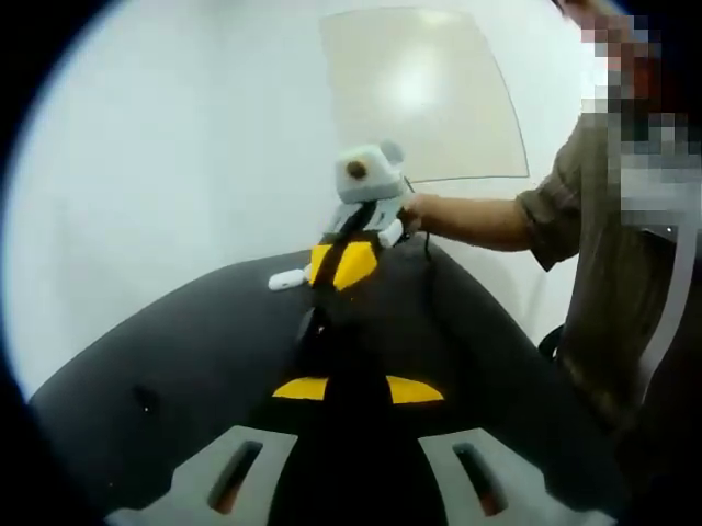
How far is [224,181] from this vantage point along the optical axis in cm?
64.9

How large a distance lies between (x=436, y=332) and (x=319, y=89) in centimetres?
73.8

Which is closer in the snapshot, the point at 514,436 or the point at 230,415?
the point at 514,436

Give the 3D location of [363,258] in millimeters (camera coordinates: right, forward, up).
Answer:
(3, 199, 10)

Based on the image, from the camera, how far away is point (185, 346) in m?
0.196

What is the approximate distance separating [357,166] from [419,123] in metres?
0.493

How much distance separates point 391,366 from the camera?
5.54 inches

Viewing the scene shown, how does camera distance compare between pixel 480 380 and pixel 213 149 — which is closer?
pixel 480 380

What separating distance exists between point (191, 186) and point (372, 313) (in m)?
0.755

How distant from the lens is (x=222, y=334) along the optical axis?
0.220 meters

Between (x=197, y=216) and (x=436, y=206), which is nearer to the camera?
(x=436, y=206)

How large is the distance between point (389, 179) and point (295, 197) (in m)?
0.495

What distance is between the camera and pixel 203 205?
65.7cm

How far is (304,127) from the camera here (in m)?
0.592

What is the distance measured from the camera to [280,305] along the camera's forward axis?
280 mm

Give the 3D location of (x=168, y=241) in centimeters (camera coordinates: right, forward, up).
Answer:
(-56.0, 50.6, 8.4)

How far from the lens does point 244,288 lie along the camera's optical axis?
0.388m

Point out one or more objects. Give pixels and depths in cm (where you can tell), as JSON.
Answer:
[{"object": "pale board", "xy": [422, 93], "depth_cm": 53.6}, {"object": "olive shirt", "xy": [614, 274]}, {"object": "black table", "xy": [176, 351], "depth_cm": 18.7}]
